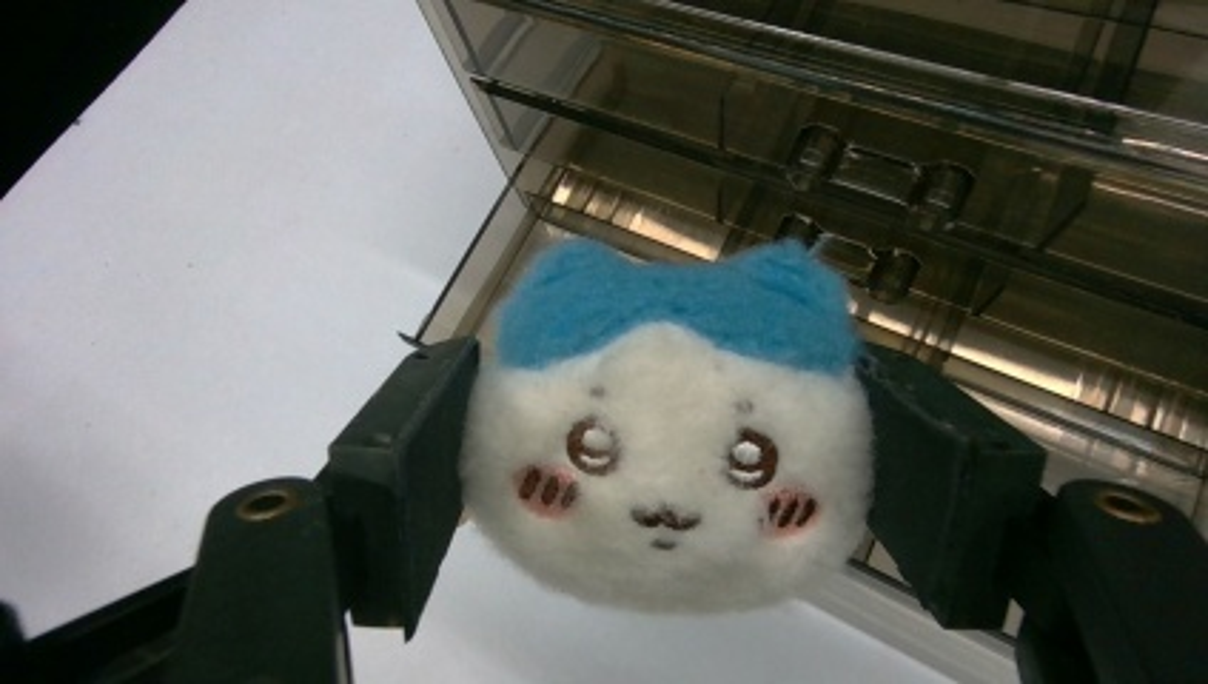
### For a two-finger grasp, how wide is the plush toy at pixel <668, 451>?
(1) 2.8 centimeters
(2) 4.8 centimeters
2

